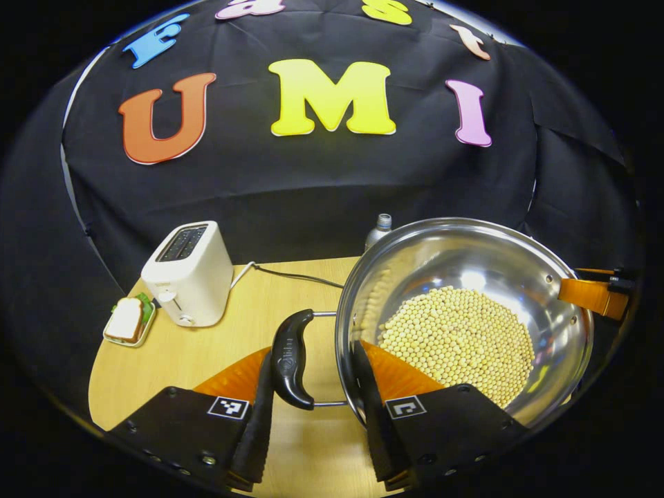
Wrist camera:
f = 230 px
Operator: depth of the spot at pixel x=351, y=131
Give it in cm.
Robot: 51.2
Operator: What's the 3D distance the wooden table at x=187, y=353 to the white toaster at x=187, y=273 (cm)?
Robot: 18.1
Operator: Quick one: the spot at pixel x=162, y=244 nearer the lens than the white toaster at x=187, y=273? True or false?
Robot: False
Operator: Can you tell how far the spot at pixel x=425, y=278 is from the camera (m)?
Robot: 0.234
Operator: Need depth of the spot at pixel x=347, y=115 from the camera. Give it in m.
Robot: 0.484
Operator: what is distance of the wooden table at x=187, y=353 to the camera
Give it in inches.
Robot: 12.0
